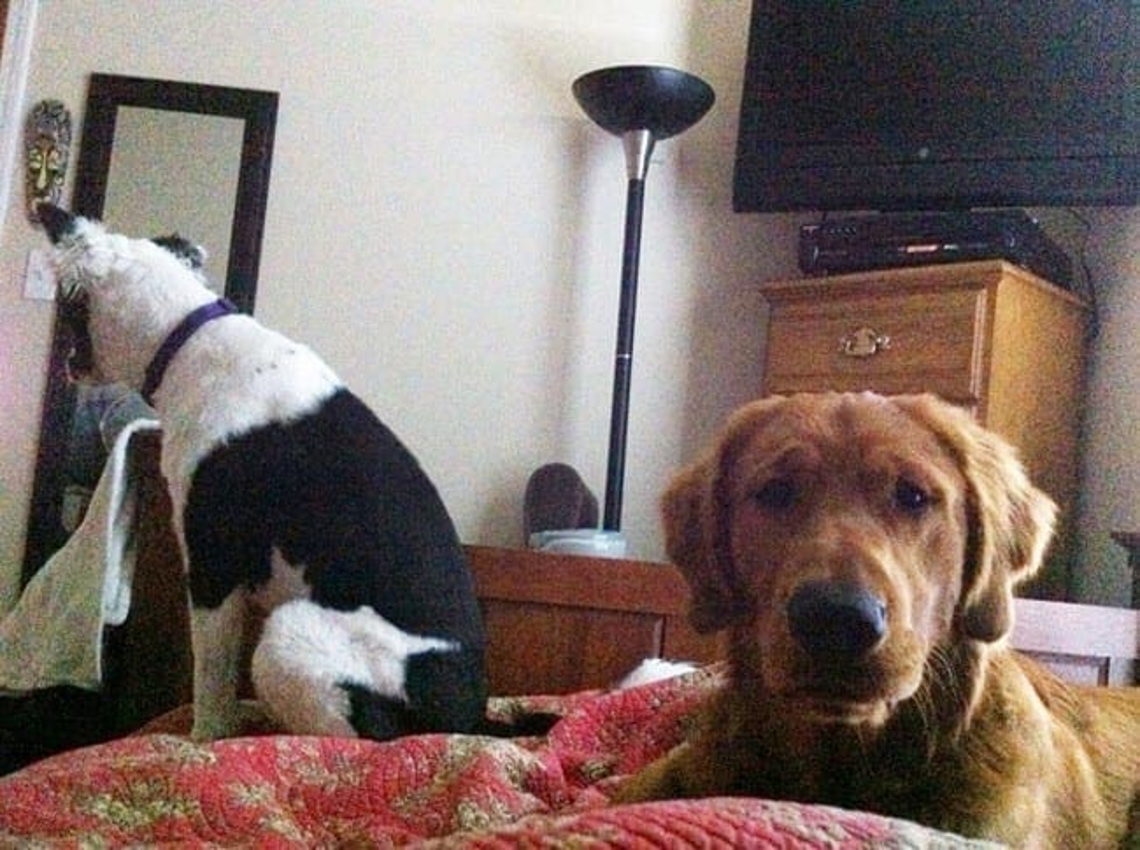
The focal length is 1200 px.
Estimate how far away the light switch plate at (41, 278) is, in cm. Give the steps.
Edge pixels: (43, 250), (38, 301)
Actual size ≈ 12.9 cm
Apparent size = √((43 - 38)² + (301 - 250)²) = 51 px
Depth = focal length × actual size / apparent size = 1200 × 12.9 / 51 = 303.5 cm
